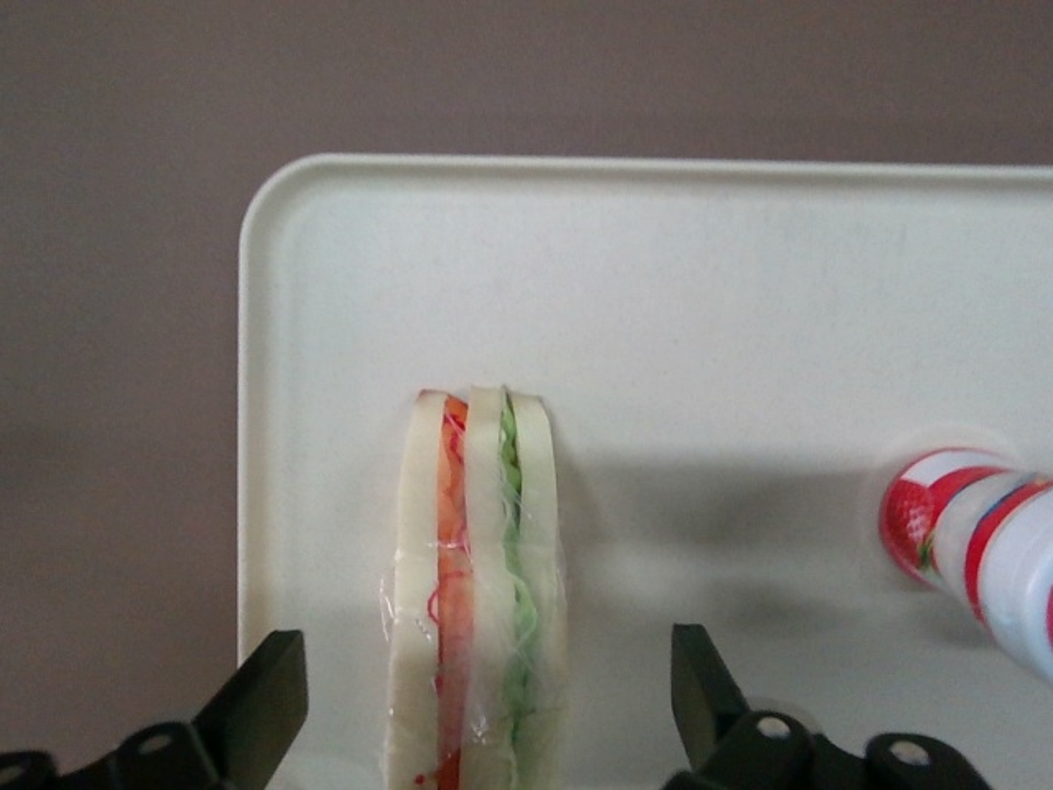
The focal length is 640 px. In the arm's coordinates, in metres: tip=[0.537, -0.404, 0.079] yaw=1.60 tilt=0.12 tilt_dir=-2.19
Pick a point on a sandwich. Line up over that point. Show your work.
Sandwich: pixel (477, 576)
Going straight down, the gripper lands at: (490, 591)
Gap right in the picture ≈ -0.004 m
Gap up in the picture ≈ 0.003 m
Picture right, in the arm's axes = (cos(yaw), sin(yaw)) = (cos(1.60), sin(1.60)) = (-0.029, 1.000)
Picture up, in the arm's axes = (-sin(yaw), cos(yaw)) = (-1.000, -0.029)
Move = gap right × picture right + gap up × picture up = -0.004 × (-0.029, 1.000) + 0.003 × (-1.000, -0.029) = (-0.003, -0.004) m
Goal = tip + move = (0.537, -0.404) + (-0.003, -0.004) = (0.534, -0.408) m
Distance to move = √((-0.003)² + (-0.004)²) = 0.005 m
Lined up already (within 0.02 m)? 0.005 < 0.02, so yes
